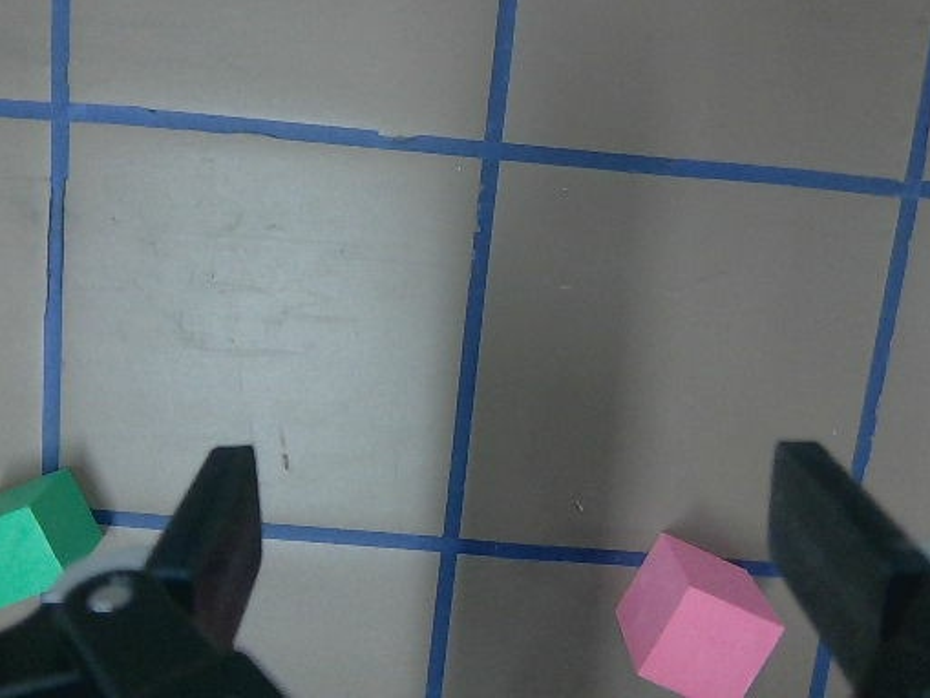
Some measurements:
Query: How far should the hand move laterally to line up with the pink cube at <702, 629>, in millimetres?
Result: right 119
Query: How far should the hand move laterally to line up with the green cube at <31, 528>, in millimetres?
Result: left 239
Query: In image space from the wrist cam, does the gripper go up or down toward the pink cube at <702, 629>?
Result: down
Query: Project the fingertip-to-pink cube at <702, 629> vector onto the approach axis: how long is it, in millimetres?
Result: 266
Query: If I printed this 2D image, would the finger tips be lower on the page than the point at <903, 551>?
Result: No.
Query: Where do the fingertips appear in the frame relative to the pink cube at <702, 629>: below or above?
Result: Above.
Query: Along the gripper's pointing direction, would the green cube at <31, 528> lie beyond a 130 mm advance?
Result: Yes.
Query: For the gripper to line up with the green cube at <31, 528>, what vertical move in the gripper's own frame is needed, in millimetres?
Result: down 163
